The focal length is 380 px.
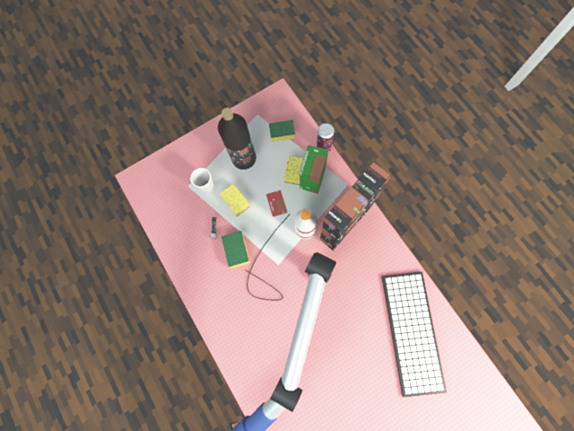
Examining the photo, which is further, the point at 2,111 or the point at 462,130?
the point at 2,111

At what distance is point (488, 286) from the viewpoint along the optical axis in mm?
1866

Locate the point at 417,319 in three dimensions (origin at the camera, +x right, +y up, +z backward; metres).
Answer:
(0.403, -0.320, -1.170)

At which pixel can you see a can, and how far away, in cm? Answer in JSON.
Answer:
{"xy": [325, 136], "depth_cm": 121.3}

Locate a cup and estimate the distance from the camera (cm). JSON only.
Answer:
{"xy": [202, 180], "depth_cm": 131.2}

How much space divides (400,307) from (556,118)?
1.661 m

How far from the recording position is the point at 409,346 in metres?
1.151

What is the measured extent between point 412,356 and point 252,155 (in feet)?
2.657

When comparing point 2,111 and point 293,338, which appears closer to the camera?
point 293,338

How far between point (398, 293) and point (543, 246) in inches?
46.70

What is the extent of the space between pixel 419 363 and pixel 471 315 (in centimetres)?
85.6

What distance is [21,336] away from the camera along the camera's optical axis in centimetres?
190.0

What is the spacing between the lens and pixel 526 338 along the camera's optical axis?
179.7 centimetres

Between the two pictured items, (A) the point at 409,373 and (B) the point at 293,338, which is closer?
(B) the point at 293,338

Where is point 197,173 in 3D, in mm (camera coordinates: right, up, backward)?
(-299, 140, -1268)

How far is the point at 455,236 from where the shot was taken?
6.354 ft

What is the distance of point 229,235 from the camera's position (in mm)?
1241

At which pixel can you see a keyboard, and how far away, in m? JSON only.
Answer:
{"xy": [413, 335], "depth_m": 1.155}

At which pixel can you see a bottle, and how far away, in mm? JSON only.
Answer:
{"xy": [305, 224], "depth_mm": 1112}

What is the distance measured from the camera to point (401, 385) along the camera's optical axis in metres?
1.124

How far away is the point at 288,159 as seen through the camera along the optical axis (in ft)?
4.284
